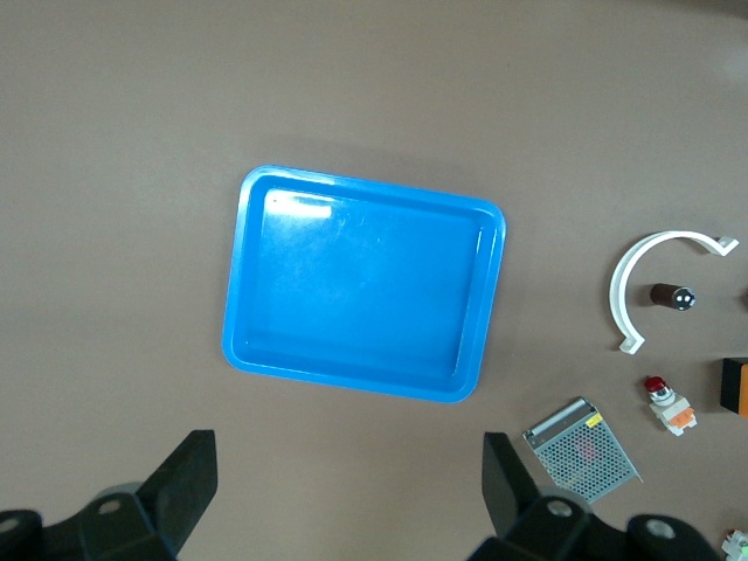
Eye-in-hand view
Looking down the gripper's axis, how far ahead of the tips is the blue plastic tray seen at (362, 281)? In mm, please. 438
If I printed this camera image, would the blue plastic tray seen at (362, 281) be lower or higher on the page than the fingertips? higher
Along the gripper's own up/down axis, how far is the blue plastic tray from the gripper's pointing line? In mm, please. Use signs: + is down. -30
